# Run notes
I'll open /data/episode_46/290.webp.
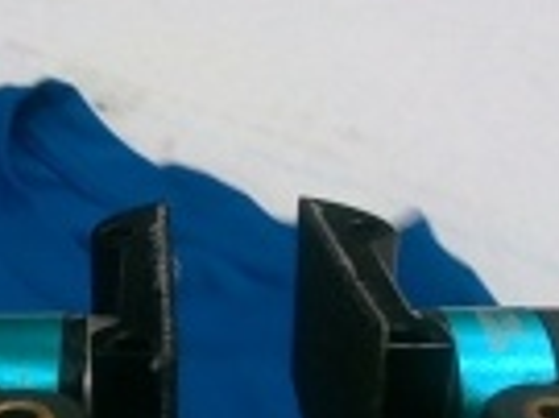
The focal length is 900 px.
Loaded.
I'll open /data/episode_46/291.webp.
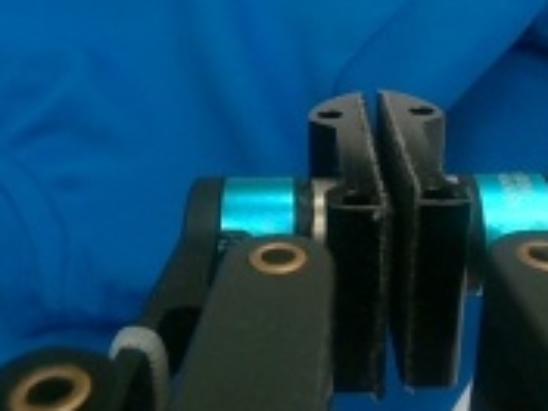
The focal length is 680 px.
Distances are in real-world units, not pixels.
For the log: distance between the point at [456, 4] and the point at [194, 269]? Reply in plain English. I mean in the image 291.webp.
I'd say 5.0 inches.

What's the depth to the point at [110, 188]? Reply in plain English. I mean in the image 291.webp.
About 7.2 inches.

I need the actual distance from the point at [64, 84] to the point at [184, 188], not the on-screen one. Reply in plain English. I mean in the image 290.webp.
It comes to 2.2 inches.

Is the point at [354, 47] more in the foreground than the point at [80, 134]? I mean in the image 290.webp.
No.

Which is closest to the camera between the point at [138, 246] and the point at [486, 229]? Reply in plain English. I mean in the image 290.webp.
The point at [138, 246] is closer to the camera.

